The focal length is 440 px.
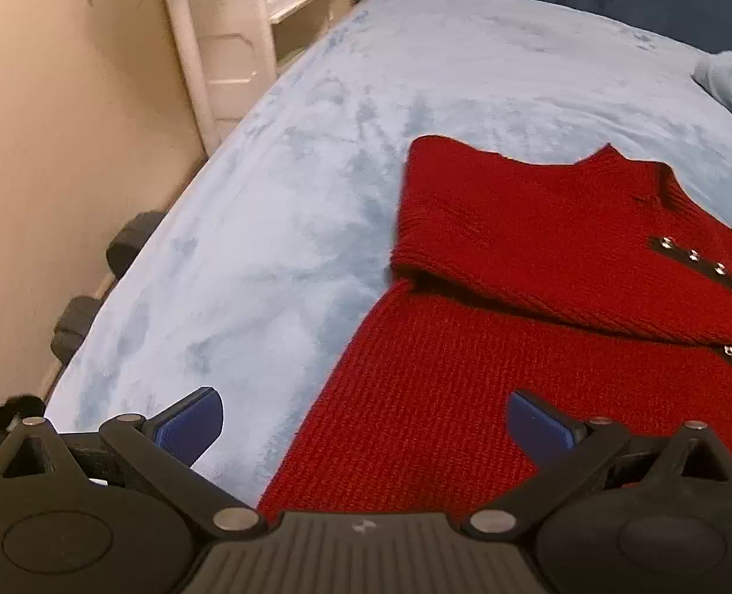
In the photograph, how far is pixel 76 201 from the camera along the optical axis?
722 mm

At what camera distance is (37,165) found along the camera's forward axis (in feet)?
1.97

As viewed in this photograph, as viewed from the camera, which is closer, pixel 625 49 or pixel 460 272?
pixel 460 272

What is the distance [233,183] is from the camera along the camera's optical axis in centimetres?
44.6

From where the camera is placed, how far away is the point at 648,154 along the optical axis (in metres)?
0.49

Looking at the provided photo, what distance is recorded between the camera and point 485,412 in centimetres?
27.3

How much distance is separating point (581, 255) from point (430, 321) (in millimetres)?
144

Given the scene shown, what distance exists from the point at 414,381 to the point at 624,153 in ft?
1.47

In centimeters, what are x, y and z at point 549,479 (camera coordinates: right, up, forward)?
(3.4, -3.4, 7.2)

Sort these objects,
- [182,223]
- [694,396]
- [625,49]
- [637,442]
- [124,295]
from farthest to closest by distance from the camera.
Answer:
[625,49], [182,223], [124,295], [694,396], [637,442]

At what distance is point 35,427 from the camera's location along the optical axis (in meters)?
0.08

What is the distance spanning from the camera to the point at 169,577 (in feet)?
0.15

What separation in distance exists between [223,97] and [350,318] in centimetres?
90.5

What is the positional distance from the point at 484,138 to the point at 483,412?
0.35 meters

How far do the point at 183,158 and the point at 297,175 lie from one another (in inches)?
30.93

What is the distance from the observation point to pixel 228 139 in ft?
1.68

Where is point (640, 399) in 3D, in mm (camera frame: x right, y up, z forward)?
(204, -78, 273)

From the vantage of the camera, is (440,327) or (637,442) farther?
(440,327)

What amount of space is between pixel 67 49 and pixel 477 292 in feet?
2.71

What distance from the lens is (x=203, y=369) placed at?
0.997 feet

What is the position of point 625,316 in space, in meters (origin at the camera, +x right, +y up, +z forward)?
(0.205, -0.016, 0.302)

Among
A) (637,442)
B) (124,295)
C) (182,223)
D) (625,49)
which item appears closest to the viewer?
(637,442)
